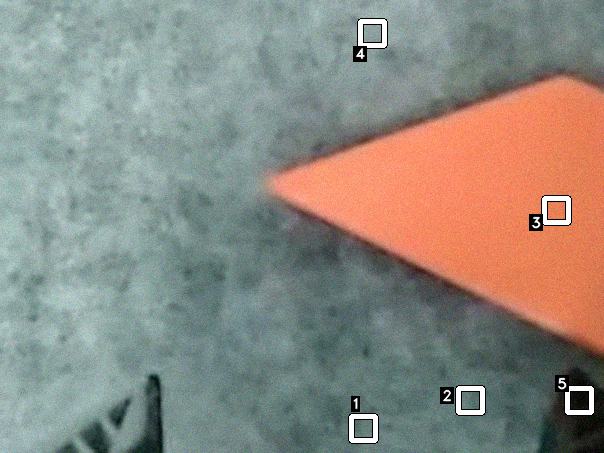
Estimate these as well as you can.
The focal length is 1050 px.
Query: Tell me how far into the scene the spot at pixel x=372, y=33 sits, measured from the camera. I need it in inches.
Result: 4.8
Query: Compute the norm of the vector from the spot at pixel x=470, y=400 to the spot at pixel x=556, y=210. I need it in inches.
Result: 1.0
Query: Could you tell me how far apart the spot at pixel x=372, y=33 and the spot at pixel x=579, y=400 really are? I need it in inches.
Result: 1.9
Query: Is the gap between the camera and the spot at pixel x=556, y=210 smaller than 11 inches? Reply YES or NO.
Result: YES
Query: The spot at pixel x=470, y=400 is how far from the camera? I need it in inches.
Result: 4.9
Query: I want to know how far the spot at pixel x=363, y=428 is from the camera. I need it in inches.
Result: 5.0
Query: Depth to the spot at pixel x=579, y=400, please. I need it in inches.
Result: 4.6
